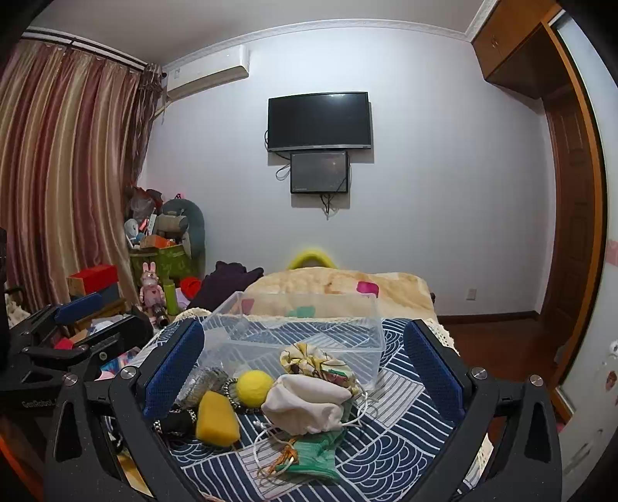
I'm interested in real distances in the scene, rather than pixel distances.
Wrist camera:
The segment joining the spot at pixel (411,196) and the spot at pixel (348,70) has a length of 3.5 feet.
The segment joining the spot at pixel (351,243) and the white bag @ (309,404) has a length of 5.0 feet.
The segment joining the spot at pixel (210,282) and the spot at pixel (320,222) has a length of 3.2 feet.
